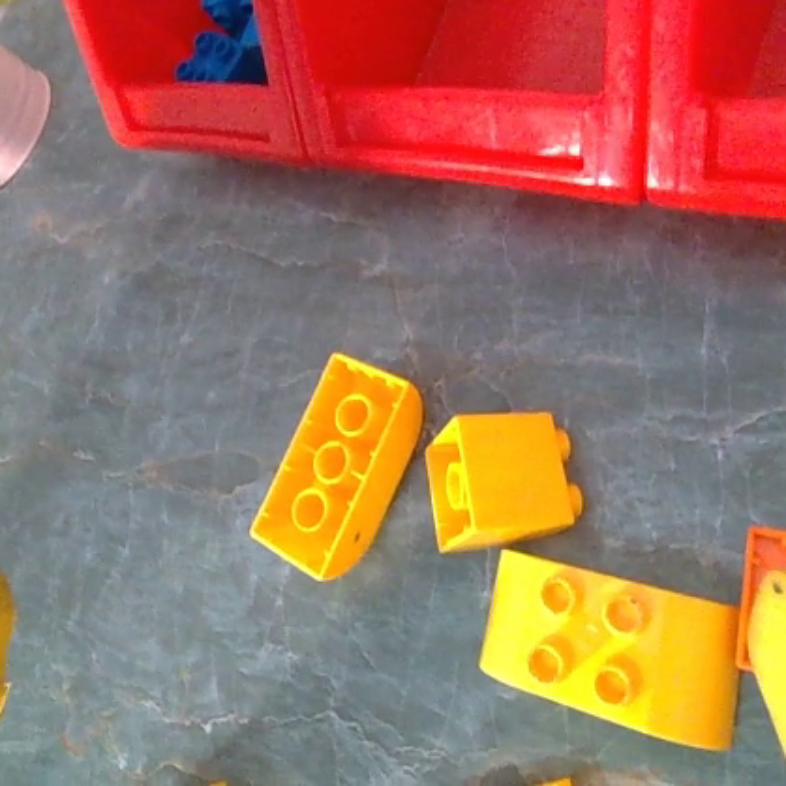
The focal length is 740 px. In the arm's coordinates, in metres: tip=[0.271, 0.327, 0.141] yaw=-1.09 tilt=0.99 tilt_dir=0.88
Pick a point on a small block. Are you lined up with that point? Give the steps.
Small block: pixel (501, 479)
Spot straight below the gripper: (604, 629)
Error right in the picture ≈ -0.021 m
Error up in the picture ≈ 0.037 m
Picture right, in the arm's axes = (cos(yaw), sin(yaw)) = (cos(-1.09), sin(-1.09)) = (0.462, -0.887)
Picture up, in the arm's axes = (-sin(yaw), cos(yaw)) = (0.887, 0.462)
Move = error right × picture right + error up × picture up = -0.021 × (0.462, -0.887) + 0.037 × (0.887, 0.462) = (0.023, 0.036) m
Goal = tip + move = (0.271, 0.327) + (0.023, 0.036) = (0.294, 0.363) m
Length of the move = √(0.023² + 0.036²) = 0.043 m
Lined up (within 0.02 m)? 0.043 ≥ 0.02, so no
